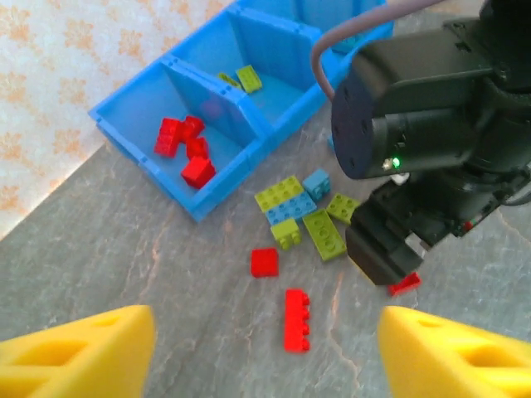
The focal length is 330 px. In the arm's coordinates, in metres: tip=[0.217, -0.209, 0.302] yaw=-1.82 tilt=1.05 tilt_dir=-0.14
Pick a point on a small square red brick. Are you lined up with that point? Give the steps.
Small square red brick: pixel (264, 262)
Spot straight below the gripper: (327, 387)
Error right in the image ≈ -0.060 m
Error up in the image ≈ 0.135 m
Image right, in the arm's axes = (cos(yaw), sin(yaw)) = (cos(-1.82), sin(-1.82)) = (-0.247, -0.969)
Image up, in the arm's axes = (-sin(yaw), cos(yaw)) = (0.969, -0.247)
Move = error right × image right + error up × image up = -0.060 × (-0.247, -0.969) + 0.135 × (0.969, -0.247) = (0.146, 0.025) m
New position = tip + move = (0.217, -0.209) + (0.146, 0.025) = (0.363, -0.184) m
Distance to move = √(0.146² + 0.025²) = 0.148 m
Lined up (within 0.02 m)? 0.148 ≥ 0.02, so no
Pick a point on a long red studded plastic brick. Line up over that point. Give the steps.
Long red studded plastic brick: pixel (296, 318)
Spot straight below the gripper: (327, 387)
Error right in the image ≈ -0.023 m
Error up in the image ≈ 0.063 m
Image right, in the arm's axes = (cos(yaw), sin(yaw)) = (cos(-1.82), sin(-1.82)) = (-0.247, -0.969)
Image up, in the arm's axes = (-sin(yaw), cos(yaw)) = (0.969, -0.247)
Move = error right × image right + error up × image up = -0.023 × (-0.247, -0.969) + 0.063 × (0.969, -0.247) = (0.067, 0.007) m
New position = tip + move = (0.217, -0.209) + (0.067, 0.007) = (0.284, -0.202) m
Distance to move = √(0.067² + 0.007²) = 0.067 m
Lined up already (within 0.02 m)? 0.067 ≥ 0.02, so no
